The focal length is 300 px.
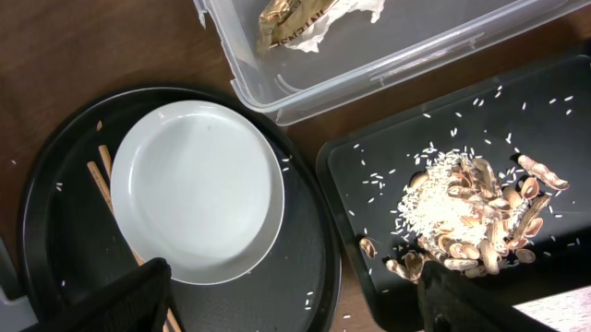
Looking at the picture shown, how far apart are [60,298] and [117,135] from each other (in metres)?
0.214

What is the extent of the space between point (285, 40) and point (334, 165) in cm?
12.6

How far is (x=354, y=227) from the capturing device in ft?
0.980

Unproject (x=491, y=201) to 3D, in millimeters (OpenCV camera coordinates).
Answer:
(182, 33, 272)

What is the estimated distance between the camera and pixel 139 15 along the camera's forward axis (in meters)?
0.319

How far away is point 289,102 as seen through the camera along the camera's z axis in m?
0.199

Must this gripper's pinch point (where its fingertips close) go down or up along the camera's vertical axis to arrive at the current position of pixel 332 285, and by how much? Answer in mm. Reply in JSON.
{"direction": "down", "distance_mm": 85}

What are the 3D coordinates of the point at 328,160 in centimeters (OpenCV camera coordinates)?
(3.5, -0.4, 29.7)

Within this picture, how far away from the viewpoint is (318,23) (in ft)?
0.842

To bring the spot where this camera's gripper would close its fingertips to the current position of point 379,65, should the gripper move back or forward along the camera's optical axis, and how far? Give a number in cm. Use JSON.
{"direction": "forward", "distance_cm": 9.3}

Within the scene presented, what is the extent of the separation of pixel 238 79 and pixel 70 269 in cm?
32.8

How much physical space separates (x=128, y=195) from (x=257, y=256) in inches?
6.08

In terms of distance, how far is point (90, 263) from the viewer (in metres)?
0.347

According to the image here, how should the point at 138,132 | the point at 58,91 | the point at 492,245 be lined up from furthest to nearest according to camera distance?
the point at 58,91 > the point at 138,132 > the point at 492,245

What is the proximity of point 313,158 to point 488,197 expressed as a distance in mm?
165

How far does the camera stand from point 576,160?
0.264 m

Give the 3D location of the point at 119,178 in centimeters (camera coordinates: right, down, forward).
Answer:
(-18.2, 1.4, 31.3)

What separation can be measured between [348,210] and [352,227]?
17 mm

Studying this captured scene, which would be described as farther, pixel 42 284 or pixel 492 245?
pixel 42 284

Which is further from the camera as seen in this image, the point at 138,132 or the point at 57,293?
the point at 57,293

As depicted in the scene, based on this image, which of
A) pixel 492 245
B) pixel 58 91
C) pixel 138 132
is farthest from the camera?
pixel 58 91

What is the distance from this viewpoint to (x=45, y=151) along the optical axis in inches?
12.81

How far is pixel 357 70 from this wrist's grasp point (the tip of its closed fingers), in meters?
0.140

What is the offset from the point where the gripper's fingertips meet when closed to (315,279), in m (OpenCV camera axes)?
(0.023, 0.083, 0.213)

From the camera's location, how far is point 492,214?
0.896 feet

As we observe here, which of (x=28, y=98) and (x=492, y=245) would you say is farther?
(x=28, y=98)

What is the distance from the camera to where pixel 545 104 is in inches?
10.44
